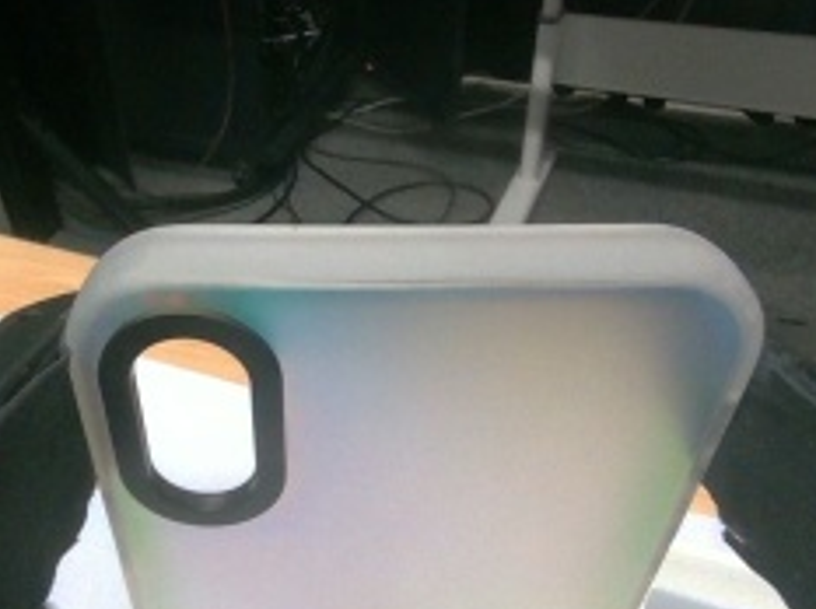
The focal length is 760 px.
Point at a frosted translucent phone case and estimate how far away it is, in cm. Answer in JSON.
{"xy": [502, 369], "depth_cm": 7.3}
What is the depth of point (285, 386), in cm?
7.4
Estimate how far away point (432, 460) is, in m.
0.079
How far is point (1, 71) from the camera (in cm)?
143.1
